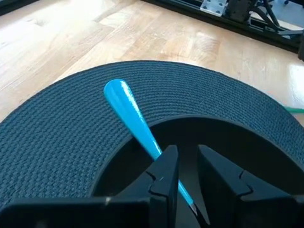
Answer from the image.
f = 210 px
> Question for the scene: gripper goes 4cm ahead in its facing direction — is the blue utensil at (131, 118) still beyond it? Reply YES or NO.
NO
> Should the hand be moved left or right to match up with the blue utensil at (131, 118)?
left
